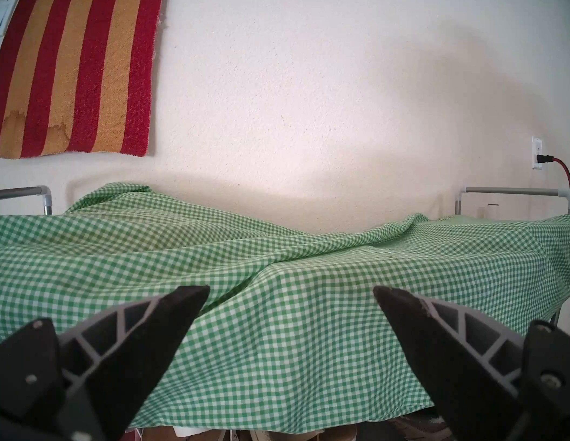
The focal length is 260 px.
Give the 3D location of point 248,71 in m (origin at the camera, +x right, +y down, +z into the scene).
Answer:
(-0.071, -0.291, 0.494)

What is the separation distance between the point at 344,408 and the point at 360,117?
1.766 feet

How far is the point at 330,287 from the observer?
0.20m

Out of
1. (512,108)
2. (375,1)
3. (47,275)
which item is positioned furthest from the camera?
(512,108)

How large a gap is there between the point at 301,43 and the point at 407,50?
276mm

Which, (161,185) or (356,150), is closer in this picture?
(161,185)

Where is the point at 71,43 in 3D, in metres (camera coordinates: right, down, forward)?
(-0.403, -0.333, 0.397)

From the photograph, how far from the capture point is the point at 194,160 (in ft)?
1.58

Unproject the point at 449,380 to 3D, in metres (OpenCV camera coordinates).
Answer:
(0.046, 0.045, 0.065)

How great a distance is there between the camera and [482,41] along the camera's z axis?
64.3 centimetres

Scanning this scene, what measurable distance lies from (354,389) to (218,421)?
111 mm

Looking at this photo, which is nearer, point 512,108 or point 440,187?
point 440,187

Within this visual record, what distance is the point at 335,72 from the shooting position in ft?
1.76

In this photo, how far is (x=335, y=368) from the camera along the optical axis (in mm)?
202

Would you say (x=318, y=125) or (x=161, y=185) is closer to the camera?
(x=161, y=185)

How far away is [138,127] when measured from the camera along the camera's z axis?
44.4 centimetres

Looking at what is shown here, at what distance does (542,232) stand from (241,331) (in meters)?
0.38

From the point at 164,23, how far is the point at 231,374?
0.59 metres

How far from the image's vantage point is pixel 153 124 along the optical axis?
0.46m

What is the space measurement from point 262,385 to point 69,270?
15.6 cm

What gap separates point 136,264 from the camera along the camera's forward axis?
181mm

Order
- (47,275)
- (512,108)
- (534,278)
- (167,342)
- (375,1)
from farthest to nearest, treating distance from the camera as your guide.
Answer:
1. (512,108)
2. (375,1)
3. (534,278)
4. (47,275)
5. (167,342)

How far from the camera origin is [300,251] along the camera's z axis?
0.26 m
